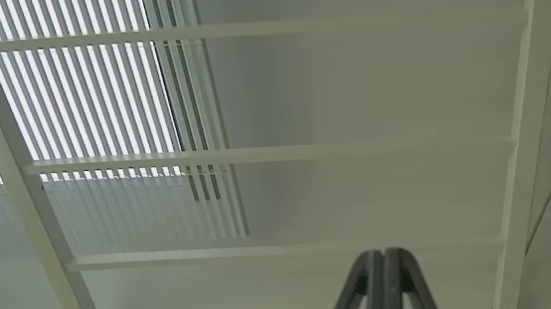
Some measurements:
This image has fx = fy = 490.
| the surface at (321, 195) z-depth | 105.9cm |
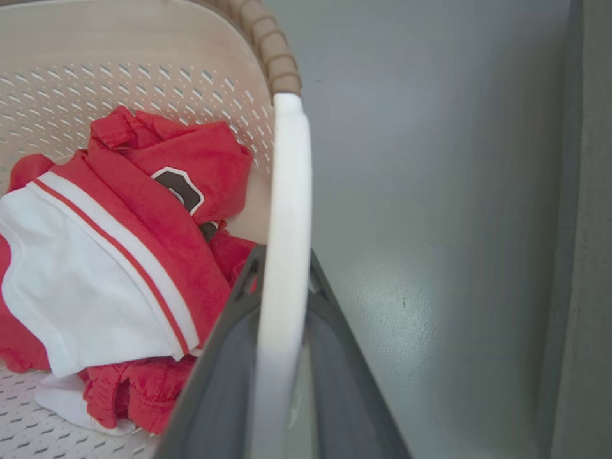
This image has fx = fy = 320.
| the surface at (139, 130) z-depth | 18.3cm |
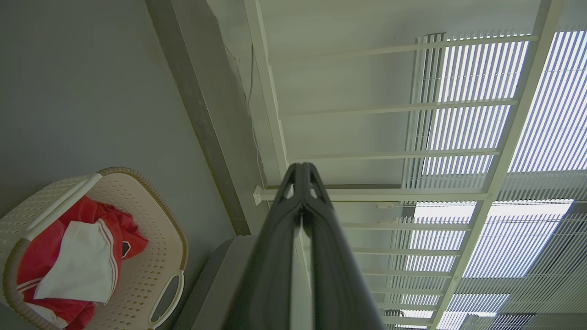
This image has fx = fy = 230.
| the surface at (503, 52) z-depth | 69.5cm |
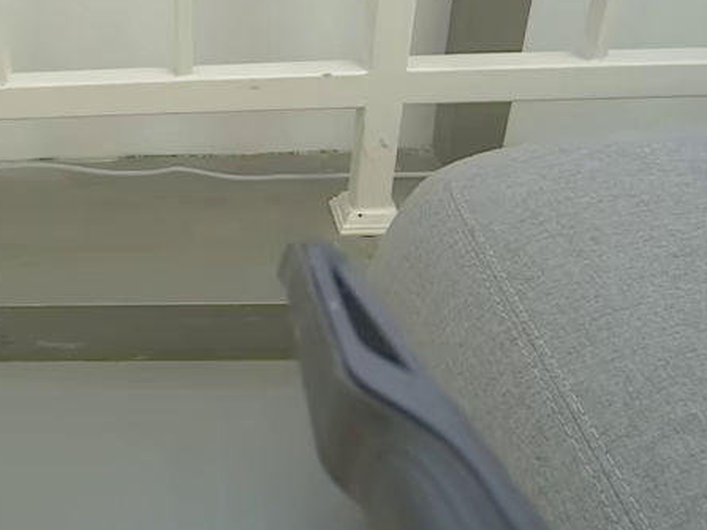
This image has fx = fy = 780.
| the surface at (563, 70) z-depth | 82.7cm |
